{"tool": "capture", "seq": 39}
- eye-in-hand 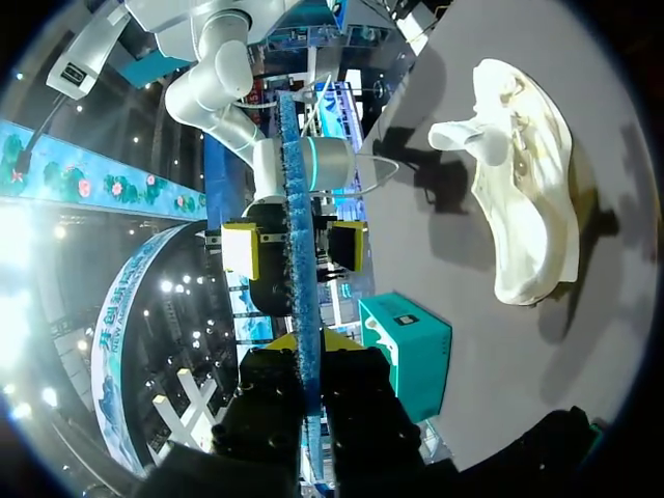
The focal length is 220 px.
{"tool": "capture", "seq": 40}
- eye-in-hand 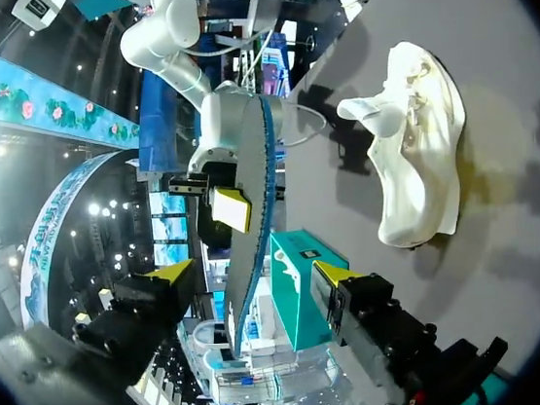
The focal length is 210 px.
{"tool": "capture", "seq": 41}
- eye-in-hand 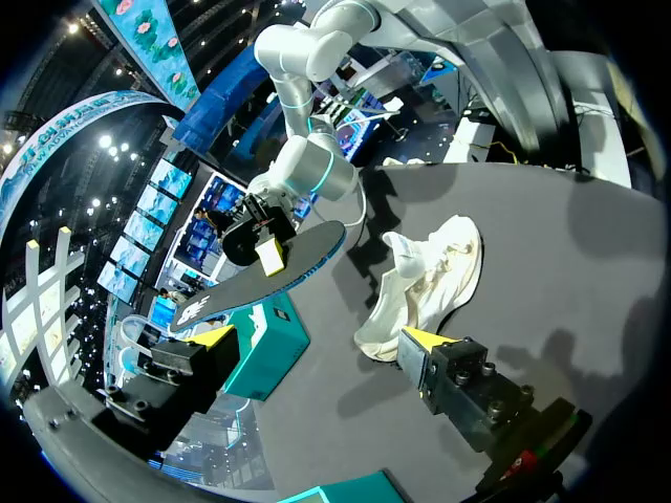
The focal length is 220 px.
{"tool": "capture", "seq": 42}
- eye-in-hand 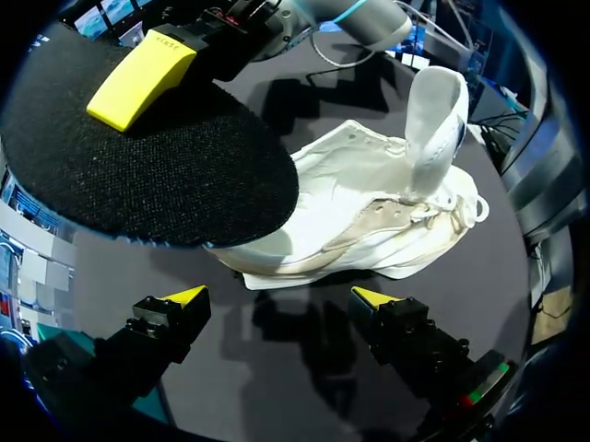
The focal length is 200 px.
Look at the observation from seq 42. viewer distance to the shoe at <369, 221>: 0.10m
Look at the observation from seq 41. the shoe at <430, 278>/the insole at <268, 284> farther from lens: The shoe
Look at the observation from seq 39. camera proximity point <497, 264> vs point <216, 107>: Point <497, 264>
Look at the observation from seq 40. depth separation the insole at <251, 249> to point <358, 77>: 0.25m
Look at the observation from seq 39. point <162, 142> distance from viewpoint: 3.59m
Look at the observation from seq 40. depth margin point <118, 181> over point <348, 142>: 4.07m
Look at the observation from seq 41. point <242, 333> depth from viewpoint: 0.87m
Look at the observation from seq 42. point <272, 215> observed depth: 0.07m
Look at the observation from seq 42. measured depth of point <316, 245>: 0.11m
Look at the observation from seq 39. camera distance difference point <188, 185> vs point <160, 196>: 1.05m
